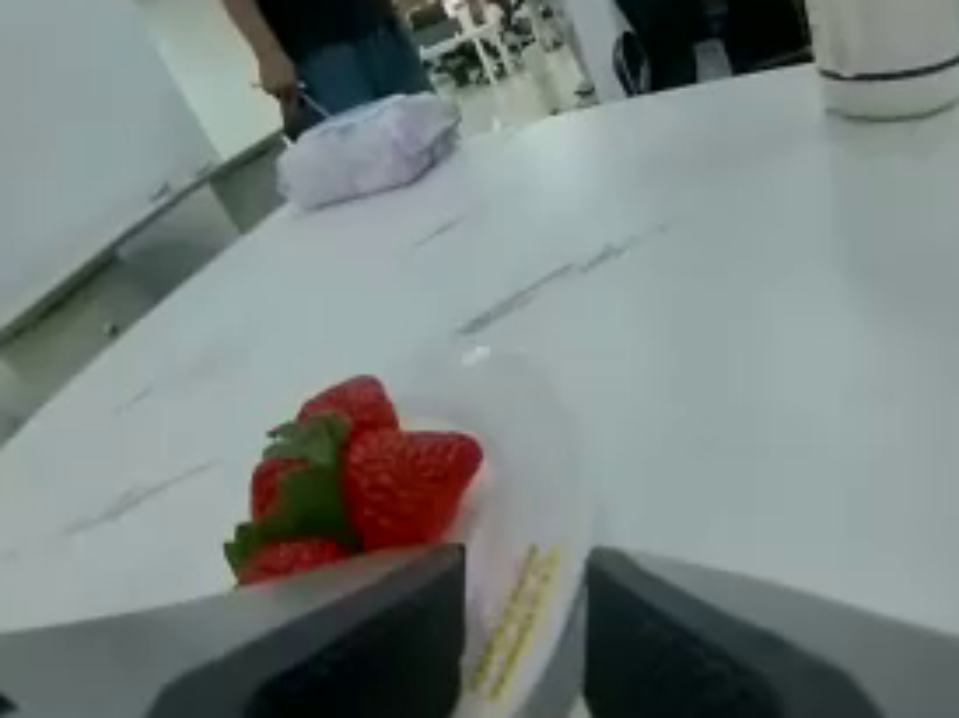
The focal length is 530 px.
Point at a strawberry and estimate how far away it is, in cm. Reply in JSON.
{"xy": [400, 481], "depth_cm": 13.6}
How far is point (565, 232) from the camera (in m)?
0.269
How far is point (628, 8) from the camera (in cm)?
103.0
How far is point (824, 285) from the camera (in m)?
0.165
